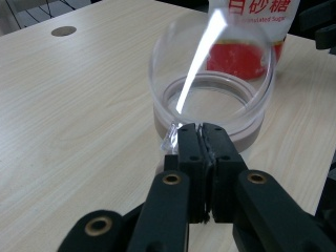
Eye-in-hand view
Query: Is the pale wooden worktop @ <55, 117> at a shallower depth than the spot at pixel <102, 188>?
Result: no
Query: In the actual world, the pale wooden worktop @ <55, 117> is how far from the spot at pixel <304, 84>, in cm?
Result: 35.4 cm
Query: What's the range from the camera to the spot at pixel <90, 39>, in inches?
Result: 17.3 in
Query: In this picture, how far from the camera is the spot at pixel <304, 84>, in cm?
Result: 33.2 cm
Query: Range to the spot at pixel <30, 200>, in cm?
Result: 21.4 cm
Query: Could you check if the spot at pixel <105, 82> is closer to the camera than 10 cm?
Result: no
